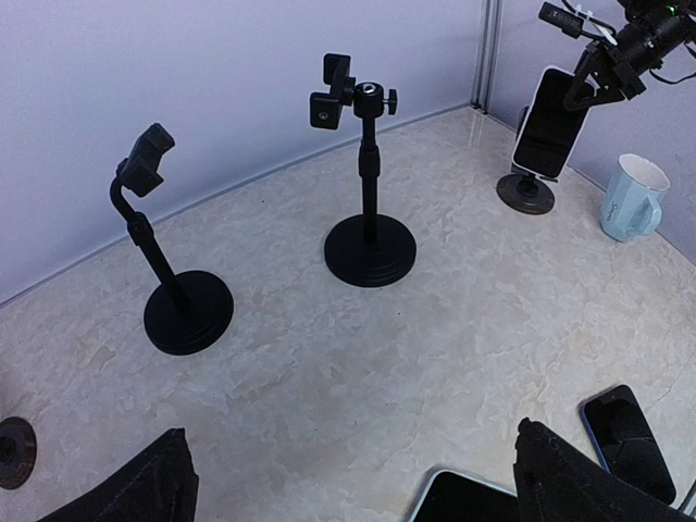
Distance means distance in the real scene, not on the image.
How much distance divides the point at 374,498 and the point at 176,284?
0.951 ft

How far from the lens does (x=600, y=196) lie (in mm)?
540

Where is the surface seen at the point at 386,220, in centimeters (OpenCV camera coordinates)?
(4.8, -5.3, 48.9)

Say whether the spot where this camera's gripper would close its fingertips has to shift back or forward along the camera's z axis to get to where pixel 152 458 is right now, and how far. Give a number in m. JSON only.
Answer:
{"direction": "back", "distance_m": 0.020}

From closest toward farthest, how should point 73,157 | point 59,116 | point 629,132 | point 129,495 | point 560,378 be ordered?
point 129,495 → point 560,378 → point 59,116 → point 73,157 → point 629,132

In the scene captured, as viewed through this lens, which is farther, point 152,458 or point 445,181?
point 445,181

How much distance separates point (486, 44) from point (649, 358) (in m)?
0.66

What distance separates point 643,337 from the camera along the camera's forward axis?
1.196 ft

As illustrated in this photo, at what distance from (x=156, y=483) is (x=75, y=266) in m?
0.56

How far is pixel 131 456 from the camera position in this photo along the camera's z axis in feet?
1.01

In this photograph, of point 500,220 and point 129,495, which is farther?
point 500,220

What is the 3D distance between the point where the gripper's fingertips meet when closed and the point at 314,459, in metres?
0.26

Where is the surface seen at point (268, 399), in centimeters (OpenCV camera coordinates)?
(-7.9, 13.4, 35.4)

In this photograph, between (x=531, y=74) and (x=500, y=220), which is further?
(x=531, y=74)

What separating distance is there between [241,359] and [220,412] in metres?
0.06

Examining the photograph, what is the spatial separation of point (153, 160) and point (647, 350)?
0.55 m

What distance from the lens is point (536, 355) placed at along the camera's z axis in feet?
1.21

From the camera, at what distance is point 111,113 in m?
0.42

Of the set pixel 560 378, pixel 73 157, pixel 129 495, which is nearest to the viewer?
pixel 129 495

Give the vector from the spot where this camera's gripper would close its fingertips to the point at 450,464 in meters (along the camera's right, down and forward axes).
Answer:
(0.089, 0.130, 0.208)

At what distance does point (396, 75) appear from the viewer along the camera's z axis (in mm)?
642

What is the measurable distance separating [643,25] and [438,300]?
0.41m

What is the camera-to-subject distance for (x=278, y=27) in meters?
0.48

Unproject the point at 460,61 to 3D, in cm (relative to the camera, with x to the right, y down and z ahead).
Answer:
(22.9, -41.2, 69.5)

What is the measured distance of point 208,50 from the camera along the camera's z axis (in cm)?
44.6

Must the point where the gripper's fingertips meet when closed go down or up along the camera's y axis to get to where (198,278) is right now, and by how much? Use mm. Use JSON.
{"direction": "up", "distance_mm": 30}

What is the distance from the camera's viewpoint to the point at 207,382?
0.37 metres
